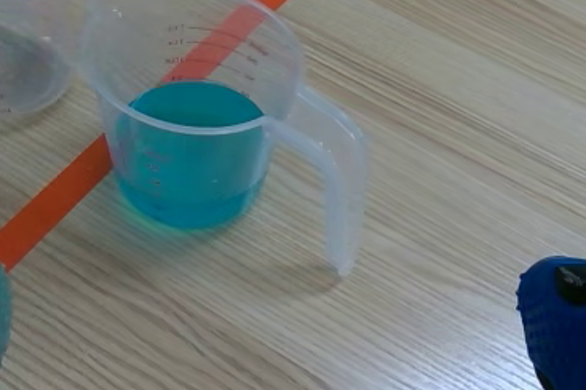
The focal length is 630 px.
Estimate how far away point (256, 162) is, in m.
0.289
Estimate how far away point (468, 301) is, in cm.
32.7
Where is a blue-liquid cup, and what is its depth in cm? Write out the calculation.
Location: (194, 67)
Endpoints: (195, 227), (257, 4)
Size in the image = √((257 - 195)² + (227 - 4)²) = 231 px
Physical size ≈ 11.1 cm
Distance = focal length × physical size / size in the image = 630 × 11.1 / 231 = 30.3 cm
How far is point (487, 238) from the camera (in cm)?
34.7
